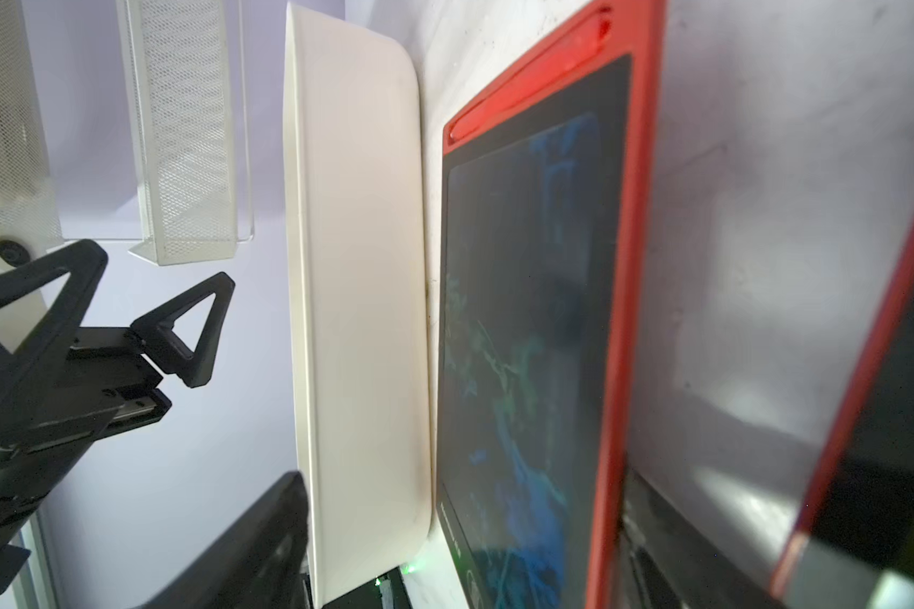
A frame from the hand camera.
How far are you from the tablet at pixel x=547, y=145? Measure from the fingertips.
My estimate: 92 millimetres.
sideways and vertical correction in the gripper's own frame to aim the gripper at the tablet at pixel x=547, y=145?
Move 26 millimetres right and 74 millimetres up.
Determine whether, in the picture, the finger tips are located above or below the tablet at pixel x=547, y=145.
The finger tips appear below the tablet at pixel x=547, y=145 in the picture.
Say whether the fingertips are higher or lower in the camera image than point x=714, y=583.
In the camera image, the fingertips appear higher than point x=714, y=583.
